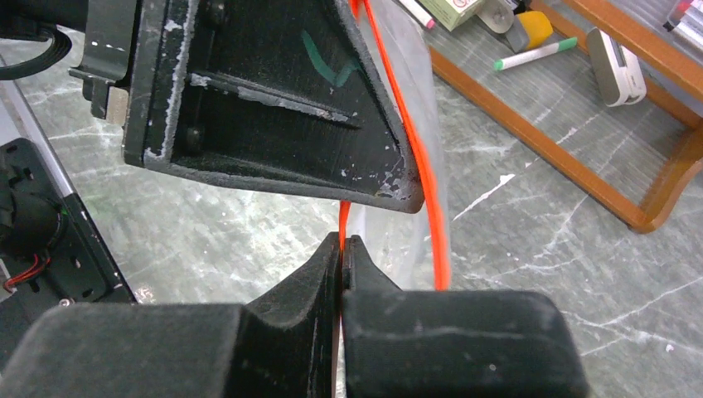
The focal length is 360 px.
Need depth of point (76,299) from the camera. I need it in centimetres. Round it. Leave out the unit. 35
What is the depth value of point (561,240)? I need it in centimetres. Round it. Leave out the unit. 43
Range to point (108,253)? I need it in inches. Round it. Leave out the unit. 15
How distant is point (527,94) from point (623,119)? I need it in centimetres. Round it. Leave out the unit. 13
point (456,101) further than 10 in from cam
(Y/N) Y
